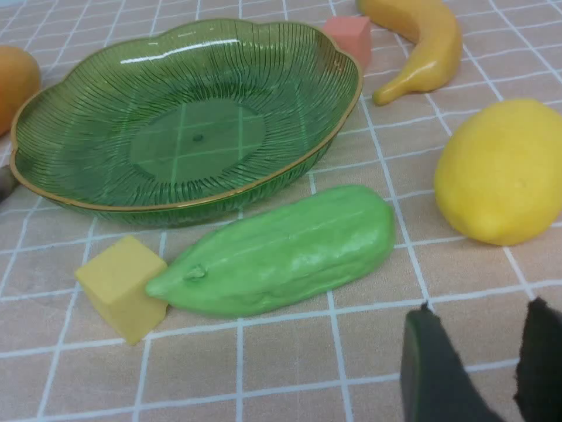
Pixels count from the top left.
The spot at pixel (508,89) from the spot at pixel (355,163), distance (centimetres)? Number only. 13.4
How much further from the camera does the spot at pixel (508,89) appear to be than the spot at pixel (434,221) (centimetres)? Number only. 8.6
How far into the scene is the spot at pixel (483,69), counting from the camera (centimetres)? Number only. 41.8
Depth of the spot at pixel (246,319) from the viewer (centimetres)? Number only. 27.5
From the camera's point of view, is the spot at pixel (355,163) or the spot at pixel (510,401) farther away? spot at pixel (355,163)
